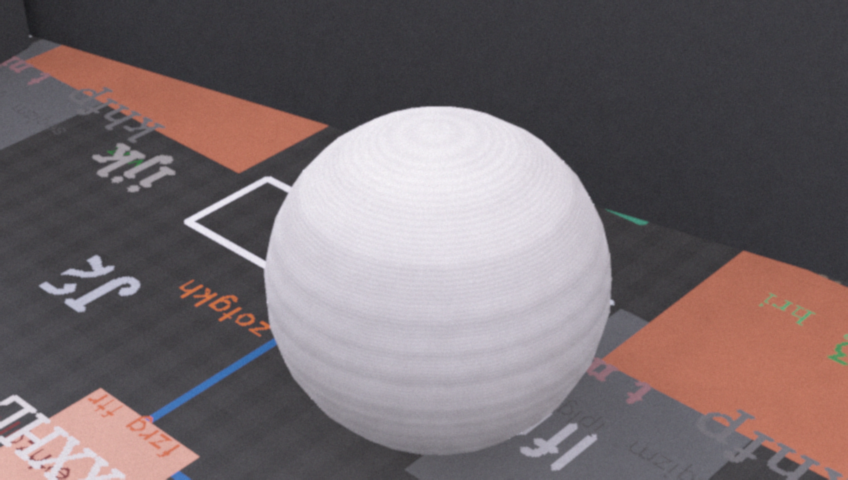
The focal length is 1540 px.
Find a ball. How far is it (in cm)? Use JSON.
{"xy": [438, 280], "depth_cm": 26.4}
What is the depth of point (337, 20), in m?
0.395
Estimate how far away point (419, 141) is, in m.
0.276
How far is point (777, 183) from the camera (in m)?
0.348
